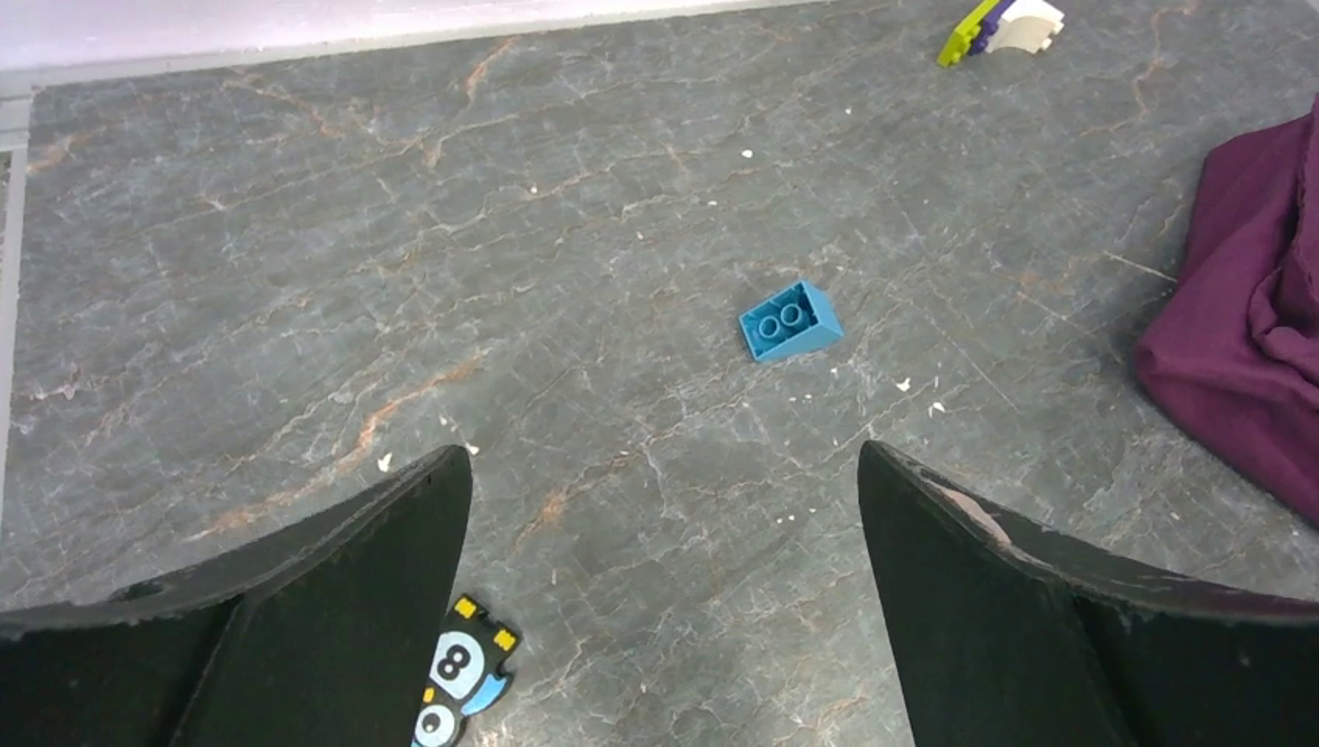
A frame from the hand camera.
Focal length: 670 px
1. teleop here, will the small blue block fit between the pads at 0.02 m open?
no
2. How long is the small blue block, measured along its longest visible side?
approx. 0.054 m
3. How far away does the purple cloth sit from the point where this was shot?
approx. 0.372 m
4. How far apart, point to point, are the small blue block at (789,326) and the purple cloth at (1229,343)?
approx. 0.244 m
